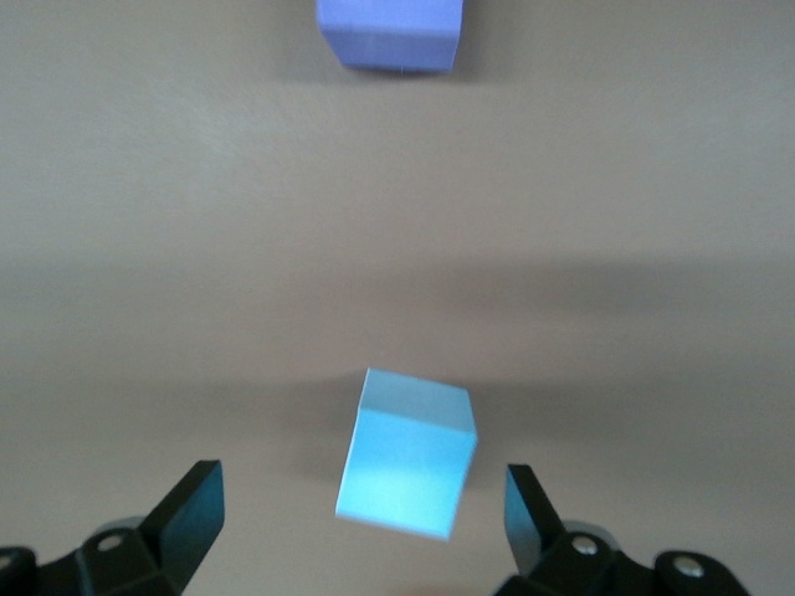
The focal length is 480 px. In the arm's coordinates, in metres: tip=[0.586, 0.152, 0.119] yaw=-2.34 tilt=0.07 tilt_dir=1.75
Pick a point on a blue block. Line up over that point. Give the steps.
Blue block: pixel (415, 435)
Spot straight below the gripper: (389, 362)
Offset right in the picture ≈ 0.015 m
Offset up in the picture ≈ -0.019 m
Picture right, in the arm's axes = (cos(yaw), sin(yaw)) = (cos(-2.34), sin(-2.34)) = (-0.696, -0.718)
Picture up, in the arm's axes = (-sin(yaw), cos(yaw)) = (0.718, -0.696)
Move = offset right × picture right + offset up × picture up = 0.015 × (-0.696, -0.718) + (-0.019) × (0.718, -0.696) = (-0.024, 0.002) m
New position = tip + move = (0.586, 0.152) + (-0.024, 0.002) = (0.562, 0.154) m
Length of the move = √((-0.024)² + 0.002²) = 0.024 m
Lined up before moving (within 0.02 m)? 0.024 ≥ 0.02, so no
